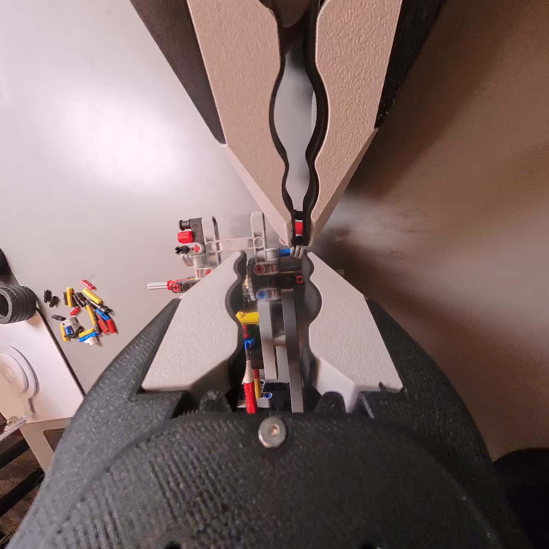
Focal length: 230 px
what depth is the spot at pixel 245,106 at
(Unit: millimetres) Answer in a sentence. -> In camera coordinates, the spot at pixel 245,106 has a depth of 82mm.
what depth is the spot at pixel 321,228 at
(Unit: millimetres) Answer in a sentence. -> In camera coordinates, the spot at pixel 321,228 has a depth of 125mm.
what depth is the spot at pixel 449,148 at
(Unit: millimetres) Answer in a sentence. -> In camera coordinates, the spot at pixel 449,148 has a depth of 134mm.
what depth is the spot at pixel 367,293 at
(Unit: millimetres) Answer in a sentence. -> In camera coordinates, the spot at pixel 367,293 has a depth of 167mm.
